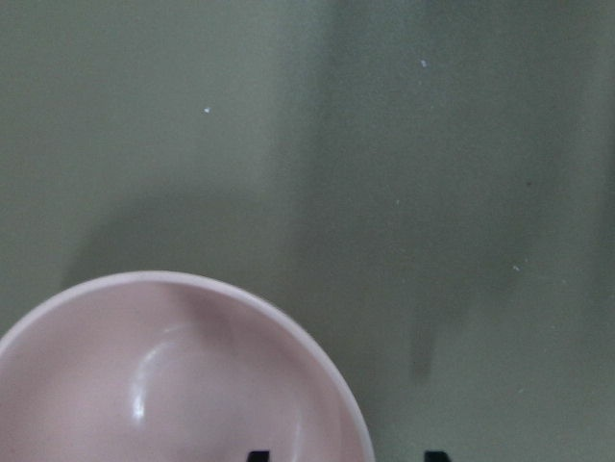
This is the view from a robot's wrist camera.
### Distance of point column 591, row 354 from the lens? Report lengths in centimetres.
It's roughly 18.2 centimetres from the lens.

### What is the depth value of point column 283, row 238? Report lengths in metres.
It's roughly 0.189 metres from the lens.

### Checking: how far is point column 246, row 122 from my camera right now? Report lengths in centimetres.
18.8 centimetres.

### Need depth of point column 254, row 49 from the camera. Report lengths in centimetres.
It's roughly 18.6 centimetres from the lens.

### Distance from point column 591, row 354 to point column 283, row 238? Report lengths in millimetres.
It comes to 136 millimetres.

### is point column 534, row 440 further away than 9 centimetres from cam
yes

